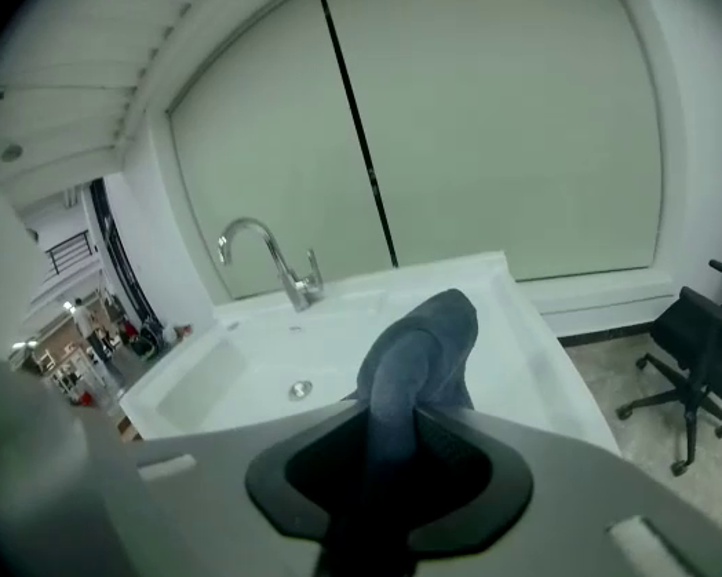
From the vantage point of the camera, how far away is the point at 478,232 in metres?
0.939

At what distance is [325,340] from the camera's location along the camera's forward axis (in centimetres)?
43.7

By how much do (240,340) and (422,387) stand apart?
2.082 ft

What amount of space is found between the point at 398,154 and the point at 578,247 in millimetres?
1070

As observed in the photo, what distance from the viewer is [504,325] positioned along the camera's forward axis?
28.8 cm

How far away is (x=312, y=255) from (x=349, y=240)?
75.8 cm

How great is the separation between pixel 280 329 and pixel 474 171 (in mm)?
1040

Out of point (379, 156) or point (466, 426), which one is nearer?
point (466, 426)

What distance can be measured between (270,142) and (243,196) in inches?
17.27

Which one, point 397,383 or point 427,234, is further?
point 427,234

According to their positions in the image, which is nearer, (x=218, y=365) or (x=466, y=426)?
(x=466, y=426)

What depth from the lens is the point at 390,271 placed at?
492 millimetres

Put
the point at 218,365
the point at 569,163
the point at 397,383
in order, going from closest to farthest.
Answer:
the point at 397,383 < the point at 218,365 < the point at 569,163

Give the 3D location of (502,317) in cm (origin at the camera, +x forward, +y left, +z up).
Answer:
(30.5, -24.4, -4.9)

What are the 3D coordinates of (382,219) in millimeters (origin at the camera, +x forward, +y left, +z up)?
(1116, -112, 383)

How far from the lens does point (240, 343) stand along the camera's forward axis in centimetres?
56.9

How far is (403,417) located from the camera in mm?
86

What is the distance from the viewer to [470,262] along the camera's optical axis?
1.352ft

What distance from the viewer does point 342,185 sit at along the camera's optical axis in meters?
1.106

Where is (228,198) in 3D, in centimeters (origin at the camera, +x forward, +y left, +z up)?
(142.6, 102.4, 67.8)

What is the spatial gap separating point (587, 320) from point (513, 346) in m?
1.046

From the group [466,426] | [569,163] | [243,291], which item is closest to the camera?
[466,426]

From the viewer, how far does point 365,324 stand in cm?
42.6
